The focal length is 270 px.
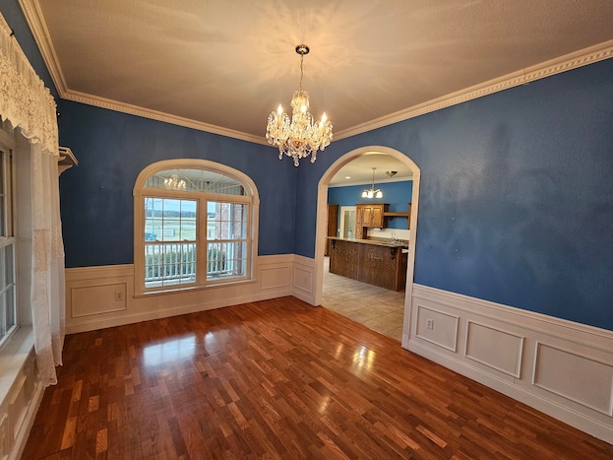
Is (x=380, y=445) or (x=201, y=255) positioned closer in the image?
(x=380, y=445)

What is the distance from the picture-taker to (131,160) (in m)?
3.58

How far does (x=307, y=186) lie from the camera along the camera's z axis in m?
4.90

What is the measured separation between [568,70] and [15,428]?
15.3 ft

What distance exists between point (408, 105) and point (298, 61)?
153 centimetres

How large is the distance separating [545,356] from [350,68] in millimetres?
3034

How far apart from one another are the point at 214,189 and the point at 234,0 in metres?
2.96

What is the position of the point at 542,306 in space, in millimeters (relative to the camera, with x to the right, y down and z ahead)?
(2049, 668, 2330)

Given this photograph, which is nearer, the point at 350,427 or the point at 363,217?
the point at 350,427

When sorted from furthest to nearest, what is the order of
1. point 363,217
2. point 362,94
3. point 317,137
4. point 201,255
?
point 363,217
point 201,255
point 362,94
point 317,137

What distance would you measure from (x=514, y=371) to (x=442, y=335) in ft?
2.20

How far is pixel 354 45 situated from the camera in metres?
2.12

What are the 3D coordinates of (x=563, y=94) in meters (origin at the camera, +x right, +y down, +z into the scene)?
(2.13, -1.13, 2.25)

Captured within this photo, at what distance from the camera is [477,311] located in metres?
2.71

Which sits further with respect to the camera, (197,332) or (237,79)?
(197,332)

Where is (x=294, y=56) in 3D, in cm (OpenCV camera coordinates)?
(-10, -147, 229)

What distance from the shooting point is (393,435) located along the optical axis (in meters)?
1.94

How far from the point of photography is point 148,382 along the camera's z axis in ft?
7.89

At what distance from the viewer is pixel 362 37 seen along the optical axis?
79.7 inches

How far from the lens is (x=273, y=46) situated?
2165 mm

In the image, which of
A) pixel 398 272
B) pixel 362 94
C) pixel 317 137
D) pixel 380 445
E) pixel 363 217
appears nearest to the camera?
pixel 380 445

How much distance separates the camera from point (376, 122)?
12.0 ft

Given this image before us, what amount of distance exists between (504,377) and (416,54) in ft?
9.84
